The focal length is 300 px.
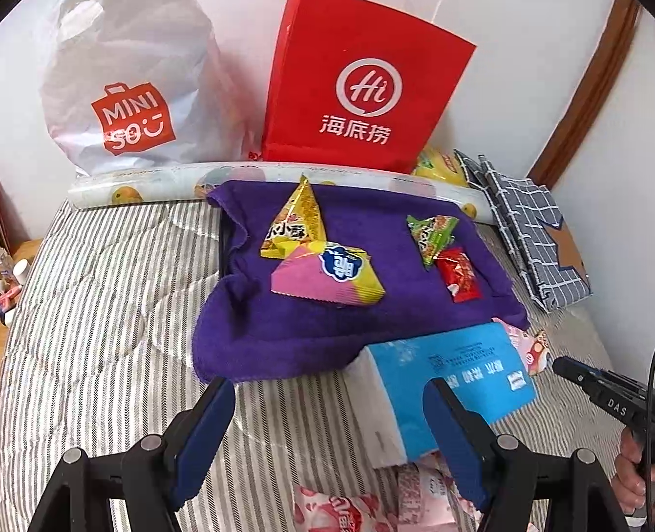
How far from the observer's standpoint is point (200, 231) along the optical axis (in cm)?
31.6

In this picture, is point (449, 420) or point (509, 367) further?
point (509, 367)

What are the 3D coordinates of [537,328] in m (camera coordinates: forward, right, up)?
(0.353, 0.305, -0.081)

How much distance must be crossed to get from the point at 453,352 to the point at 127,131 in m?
0.40

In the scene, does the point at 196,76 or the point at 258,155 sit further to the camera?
the point at 258,155

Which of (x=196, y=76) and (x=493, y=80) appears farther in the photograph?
(x=493, y=80)

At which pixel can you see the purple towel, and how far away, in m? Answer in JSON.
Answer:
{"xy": [334, 324], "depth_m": 0.271}

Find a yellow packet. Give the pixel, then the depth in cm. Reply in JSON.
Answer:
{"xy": [294, 225], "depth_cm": 30.1}

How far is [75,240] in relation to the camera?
26.1cm

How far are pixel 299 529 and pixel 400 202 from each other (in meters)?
0.39

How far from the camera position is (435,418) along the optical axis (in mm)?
92

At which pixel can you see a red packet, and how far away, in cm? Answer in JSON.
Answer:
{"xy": [457, 274], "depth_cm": 33.7}

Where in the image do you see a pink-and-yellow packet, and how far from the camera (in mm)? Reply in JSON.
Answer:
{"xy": [329, 275], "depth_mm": 233}

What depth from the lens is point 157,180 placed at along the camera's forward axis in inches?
11.81

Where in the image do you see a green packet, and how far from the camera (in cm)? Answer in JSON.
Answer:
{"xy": [432, 234], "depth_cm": 35.0}

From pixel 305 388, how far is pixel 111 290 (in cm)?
21.1

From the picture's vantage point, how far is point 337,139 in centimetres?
38.9

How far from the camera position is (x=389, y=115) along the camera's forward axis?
36.8 centimetres

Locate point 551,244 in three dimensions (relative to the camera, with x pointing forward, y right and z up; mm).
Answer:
(481, 446, 58)

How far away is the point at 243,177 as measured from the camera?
0.33 m

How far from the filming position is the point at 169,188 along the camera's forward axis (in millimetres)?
309

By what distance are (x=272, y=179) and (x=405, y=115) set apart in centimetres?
20.3
